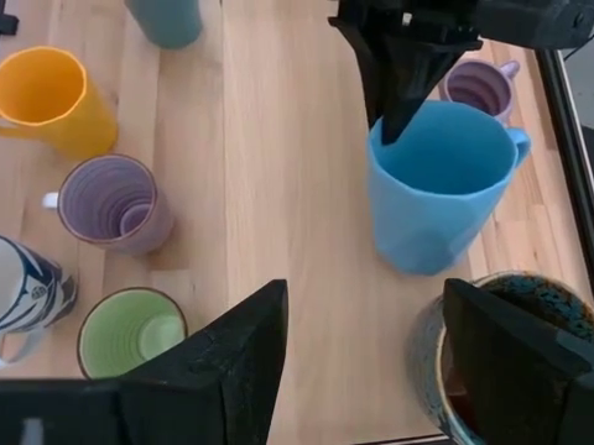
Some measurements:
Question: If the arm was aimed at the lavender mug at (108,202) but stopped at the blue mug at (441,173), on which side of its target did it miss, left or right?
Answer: right

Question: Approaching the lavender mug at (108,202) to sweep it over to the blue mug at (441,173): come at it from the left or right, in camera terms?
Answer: left

